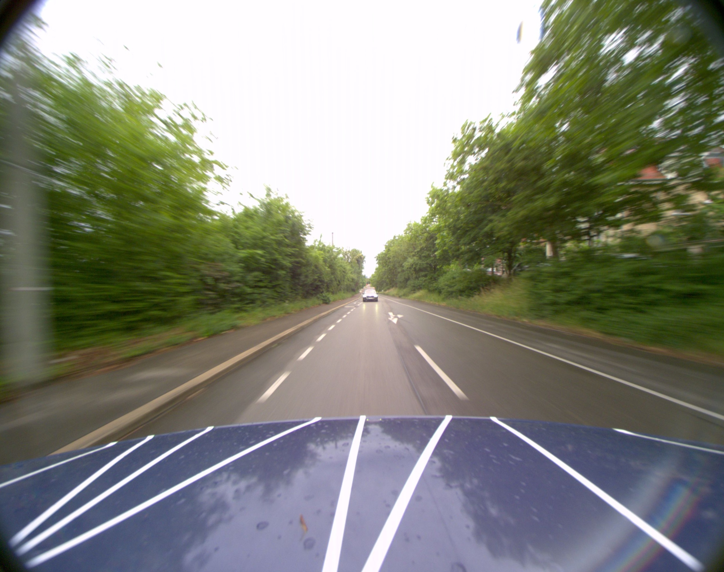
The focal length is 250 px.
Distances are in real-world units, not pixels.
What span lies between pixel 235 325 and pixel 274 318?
3.51 meters

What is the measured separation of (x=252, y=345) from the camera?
6.97m

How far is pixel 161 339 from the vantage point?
631 centimetres

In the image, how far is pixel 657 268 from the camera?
774 cm

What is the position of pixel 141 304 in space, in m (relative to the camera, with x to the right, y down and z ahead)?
(-5.06, 0.36, 5.79)

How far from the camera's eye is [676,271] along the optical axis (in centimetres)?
692

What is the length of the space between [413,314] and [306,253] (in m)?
8.58

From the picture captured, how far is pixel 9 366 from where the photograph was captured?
3.31 metres

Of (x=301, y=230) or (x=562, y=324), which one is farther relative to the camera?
(x=301, y=230)

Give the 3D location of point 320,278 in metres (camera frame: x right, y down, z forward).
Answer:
(-3.79, -0.92, 22.48)

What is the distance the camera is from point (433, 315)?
14.7 meters

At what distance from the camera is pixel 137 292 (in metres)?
5.65

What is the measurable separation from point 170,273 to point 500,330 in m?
11.0

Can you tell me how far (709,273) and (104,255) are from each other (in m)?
13.7

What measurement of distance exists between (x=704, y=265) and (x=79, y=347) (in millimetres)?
14960

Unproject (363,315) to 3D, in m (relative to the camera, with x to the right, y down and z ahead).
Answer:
(0.00, 1.55, 15.05)

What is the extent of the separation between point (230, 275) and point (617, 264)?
13.2 meters

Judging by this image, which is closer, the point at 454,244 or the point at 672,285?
the point at 672,285

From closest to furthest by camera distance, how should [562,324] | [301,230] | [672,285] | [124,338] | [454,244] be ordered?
1. [124,338]
2. [672,285]
3. [562,324]
4. [301,230]
5. [454,244]

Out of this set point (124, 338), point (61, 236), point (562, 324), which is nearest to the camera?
point (61, 236)

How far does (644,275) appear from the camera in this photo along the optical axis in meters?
7.41

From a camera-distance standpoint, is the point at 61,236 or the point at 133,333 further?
the point at 133,333

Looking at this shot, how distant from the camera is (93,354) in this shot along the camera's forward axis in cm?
472
